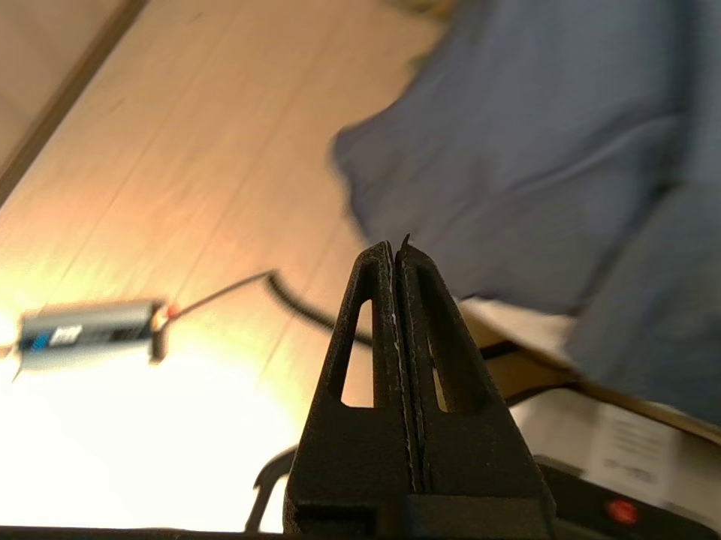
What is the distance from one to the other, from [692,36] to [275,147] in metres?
0.891

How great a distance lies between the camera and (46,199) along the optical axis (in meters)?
1.049

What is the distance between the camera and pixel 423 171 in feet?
1.349

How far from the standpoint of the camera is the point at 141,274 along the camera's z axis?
101.8 cm

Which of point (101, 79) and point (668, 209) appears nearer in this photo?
point (668, 209)

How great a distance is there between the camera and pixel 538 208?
0.376 metres

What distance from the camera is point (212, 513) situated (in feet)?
2.834

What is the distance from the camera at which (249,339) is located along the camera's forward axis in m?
0.960

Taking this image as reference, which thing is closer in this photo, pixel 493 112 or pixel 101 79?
pixel 493 112

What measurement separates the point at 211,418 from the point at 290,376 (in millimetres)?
165

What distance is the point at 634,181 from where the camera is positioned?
33.8 cm

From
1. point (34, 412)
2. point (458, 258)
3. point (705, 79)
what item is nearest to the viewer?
point (705, 79)

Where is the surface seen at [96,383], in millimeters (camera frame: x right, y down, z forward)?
(-503, 216, 911)

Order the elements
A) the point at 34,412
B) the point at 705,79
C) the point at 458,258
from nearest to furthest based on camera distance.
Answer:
1. the point at 705,79
2. the point at 458,258
3. the point at 34,412

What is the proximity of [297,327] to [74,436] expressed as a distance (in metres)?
0.455

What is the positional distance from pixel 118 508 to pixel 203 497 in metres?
0.151

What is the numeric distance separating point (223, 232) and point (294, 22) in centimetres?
55.9

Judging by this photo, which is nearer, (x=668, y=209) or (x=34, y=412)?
(x=668, y=209)

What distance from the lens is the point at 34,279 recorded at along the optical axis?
3.276 ft

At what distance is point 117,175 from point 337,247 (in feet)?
1.700

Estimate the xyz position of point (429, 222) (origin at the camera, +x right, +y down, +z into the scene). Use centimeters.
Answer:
(6.2, -4.3, 44.9)

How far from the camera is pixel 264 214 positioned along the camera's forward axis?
3.501ft

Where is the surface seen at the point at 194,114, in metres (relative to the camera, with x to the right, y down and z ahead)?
(-0.385, -0.359, 1.121)
